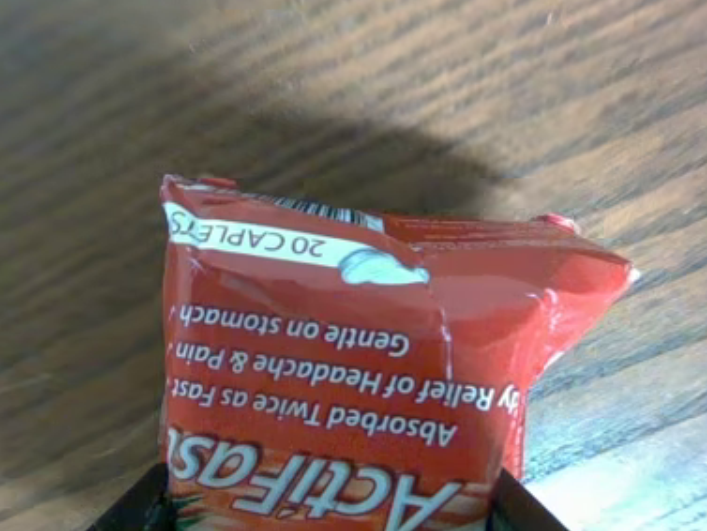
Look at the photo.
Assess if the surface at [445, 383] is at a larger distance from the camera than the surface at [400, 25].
No.
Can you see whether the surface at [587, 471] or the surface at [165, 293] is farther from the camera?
That would be the surface at [587, 471].
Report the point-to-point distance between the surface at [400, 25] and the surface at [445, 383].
~3.4 inches
